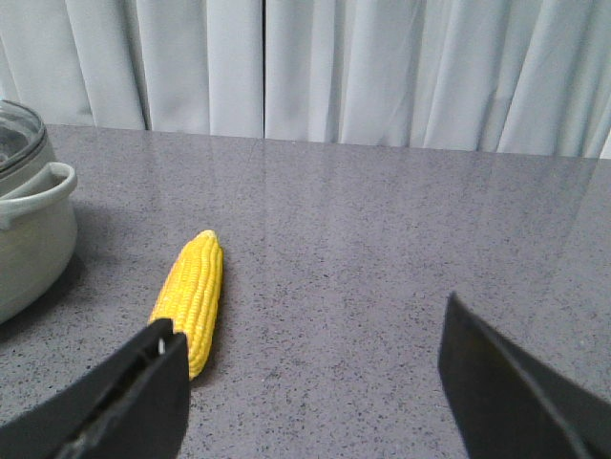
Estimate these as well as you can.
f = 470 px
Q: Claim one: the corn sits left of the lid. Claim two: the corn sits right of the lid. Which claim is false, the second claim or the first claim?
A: The first claim
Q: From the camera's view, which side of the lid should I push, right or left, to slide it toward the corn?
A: Left
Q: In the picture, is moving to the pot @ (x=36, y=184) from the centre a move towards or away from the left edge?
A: Towards
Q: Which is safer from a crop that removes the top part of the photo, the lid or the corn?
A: The corn
